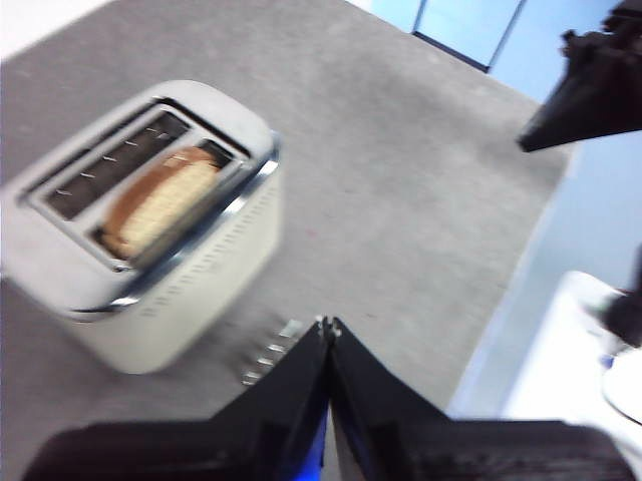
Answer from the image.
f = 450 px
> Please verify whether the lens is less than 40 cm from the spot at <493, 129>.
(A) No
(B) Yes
A
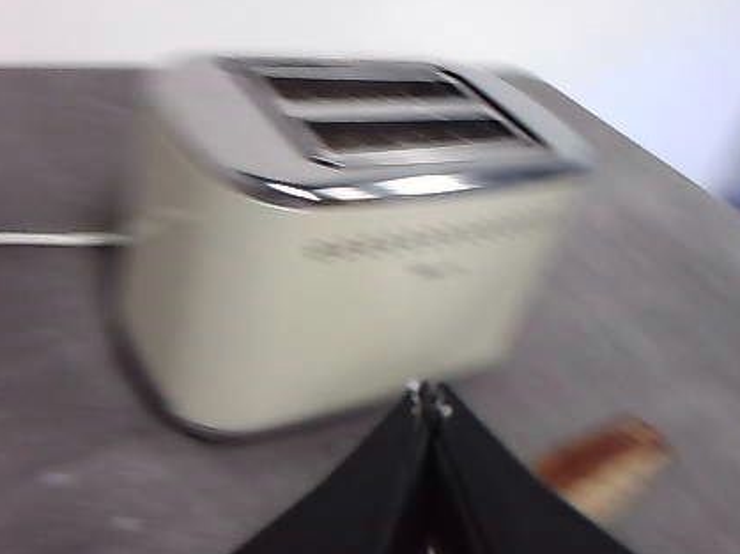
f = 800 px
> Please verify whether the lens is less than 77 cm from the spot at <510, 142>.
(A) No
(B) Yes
B
